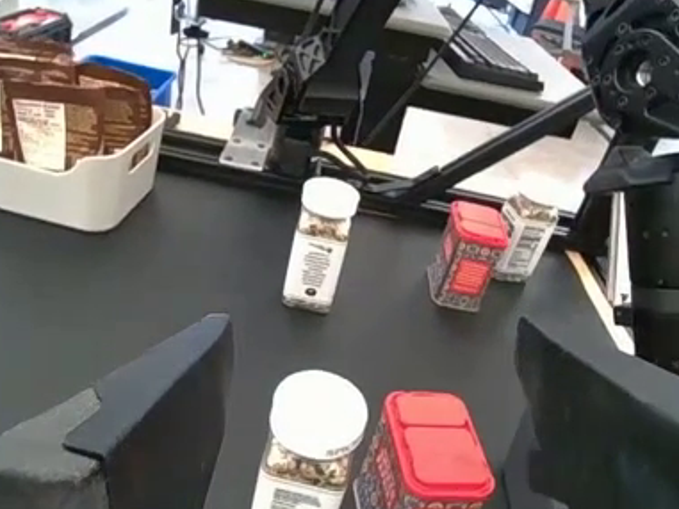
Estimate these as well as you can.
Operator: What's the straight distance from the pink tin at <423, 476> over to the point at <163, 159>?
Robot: Estimated: 0.49 m.
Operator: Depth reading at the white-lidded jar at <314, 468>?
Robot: Estimated at 0.26 m.
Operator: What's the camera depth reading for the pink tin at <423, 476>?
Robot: Approximately 0.28 m.
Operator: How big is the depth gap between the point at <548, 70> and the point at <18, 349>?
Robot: 0.77 m, approximately.
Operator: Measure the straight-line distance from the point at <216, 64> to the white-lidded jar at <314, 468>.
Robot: The distance is about 3.64 m.
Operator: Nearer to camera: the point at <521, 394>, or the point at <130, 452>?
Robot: That would be the point at <130, 452>.
